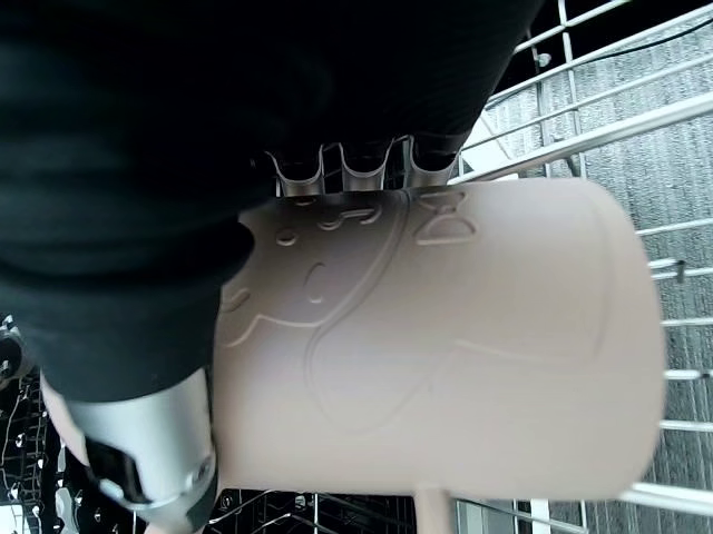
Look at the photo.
i need the depth for the point at x=64, y=373
Report lengths in m. -> 0.063 m.
the depth at the point at x=108, y=374 in m? -> 0.063 m.
Which lies at the greater depth: the point at x=95, y=431 or the point at x=485, y=196? -> The point at x=485, y=196.
Tell me the distance from the camera to the point at x=230, y=295. Report lengths in m. -> 0.092 m.
For the log: distance between the point at x=567, y=234 and the point at x=108, y=374 in m? -> 0.100 m.
How far is the point at x=104, y=463 from where the picture was taken in m? -> 0.073 m.
